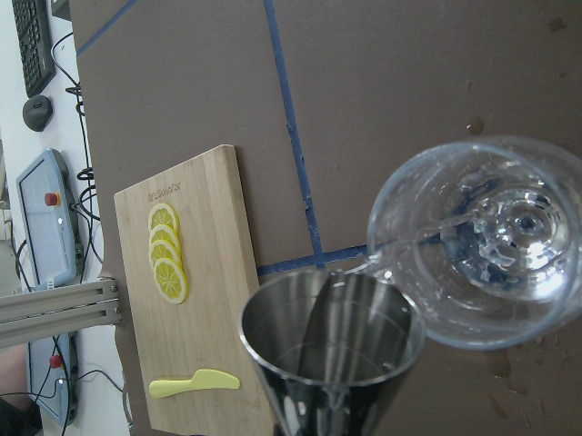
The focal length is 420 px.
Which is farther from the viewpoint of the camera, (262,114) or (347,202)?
(262,114)

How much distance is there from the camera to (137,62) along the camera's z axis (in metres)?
0.581

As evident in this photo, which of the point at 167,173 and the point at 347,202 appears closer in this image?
the point at 347,202

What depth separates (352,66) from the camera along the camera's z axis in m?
0.372

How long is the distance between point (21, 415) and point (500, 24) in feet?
4.963

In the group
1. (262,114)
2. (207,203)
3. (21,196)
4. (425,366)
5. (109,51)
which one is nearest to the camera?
(425,366)

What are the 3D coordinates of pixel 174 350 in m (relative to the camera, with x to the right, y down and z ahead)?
(-0.147, 0.163, 0.530)

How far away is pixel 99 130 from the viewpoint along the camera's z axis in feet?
2.152

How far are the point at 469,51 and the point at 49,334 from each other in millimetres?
578

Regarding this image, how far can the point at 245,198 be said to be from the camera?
0.463 meters

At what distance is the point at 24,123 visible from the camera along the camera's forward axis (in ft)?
3.643

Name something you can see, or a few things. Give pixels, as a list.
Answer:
- wine (523, 227)

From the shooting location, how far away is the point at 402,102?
34.5cm

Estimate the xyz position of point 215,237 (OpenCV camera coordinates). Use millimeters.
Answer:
(-85, 19, 473)

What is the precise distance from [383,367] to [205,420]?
1.238ft

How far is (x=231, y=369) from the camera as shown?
0.465 metres

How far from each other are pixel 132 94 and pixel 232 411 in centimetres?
43.8

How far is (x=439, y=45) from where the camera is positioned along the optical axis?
0.323m
